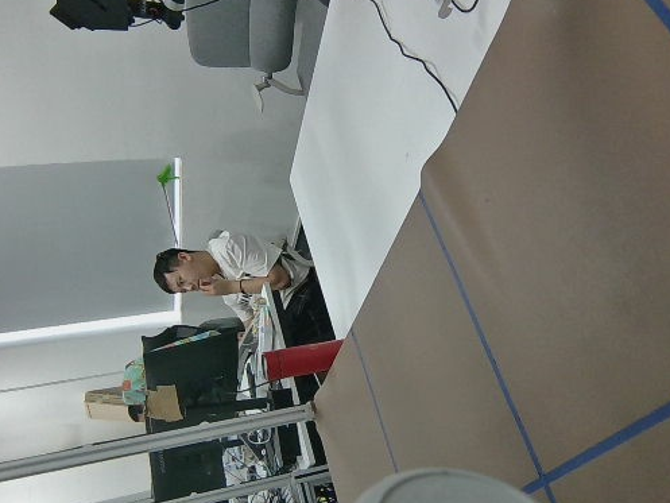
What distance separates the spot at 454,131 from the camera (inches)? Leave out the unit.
29.2
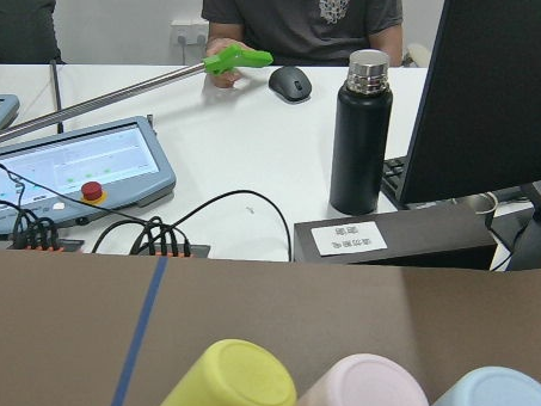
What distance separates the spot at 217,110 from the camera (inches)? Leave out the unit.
40.9
